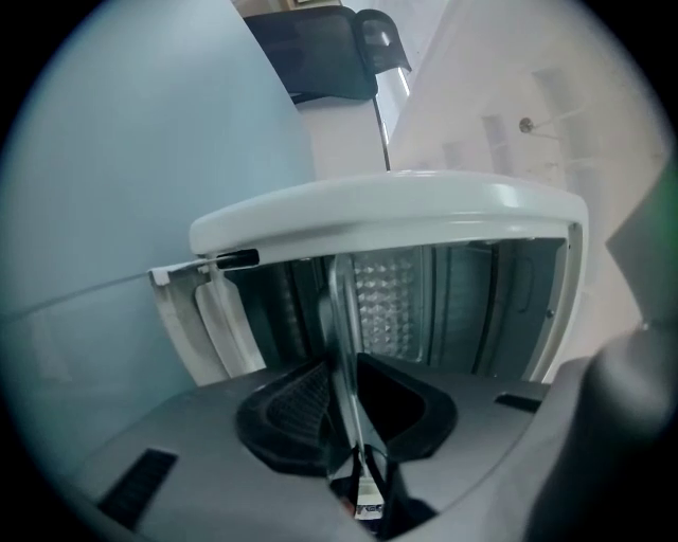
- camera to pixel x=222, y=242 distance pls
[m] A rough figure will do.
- 0.08 meters
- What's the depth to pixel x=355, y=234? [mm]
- 64 millimeters
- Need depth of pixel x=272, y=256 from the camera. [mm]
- 81 millimeters
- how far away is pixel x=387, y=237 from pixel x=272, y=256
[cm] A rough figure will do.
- 6 centimeters
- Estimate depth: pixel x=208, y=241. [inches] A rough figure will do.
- 3 inches
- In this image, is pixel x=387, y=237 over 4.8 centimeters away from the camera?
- Yes
